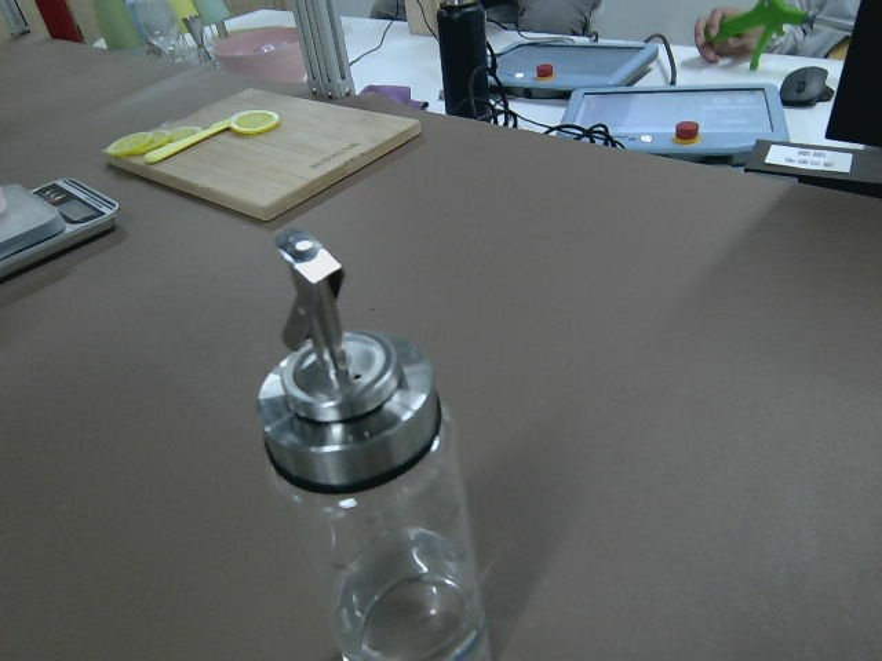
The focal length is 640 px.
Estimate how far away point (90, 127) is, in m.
0.924
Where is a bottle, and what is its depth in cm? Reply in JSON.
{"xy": [360, 441], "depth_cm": 16.6}
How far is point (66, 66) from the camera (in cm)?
124.4
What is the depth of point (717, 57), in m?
1.125
